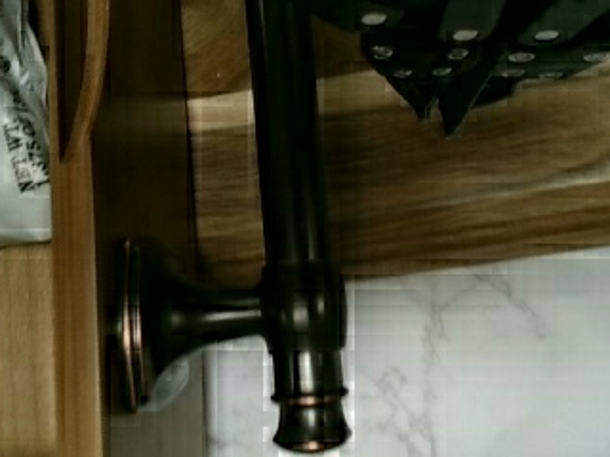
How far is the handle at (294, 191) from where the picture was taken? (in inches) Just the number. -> 7.5
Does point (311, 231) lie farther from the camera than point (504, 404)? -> Nope
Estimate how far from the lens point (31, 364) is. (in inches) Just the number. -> 9.6
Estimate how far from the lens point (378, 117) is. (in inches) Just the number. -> 10.1
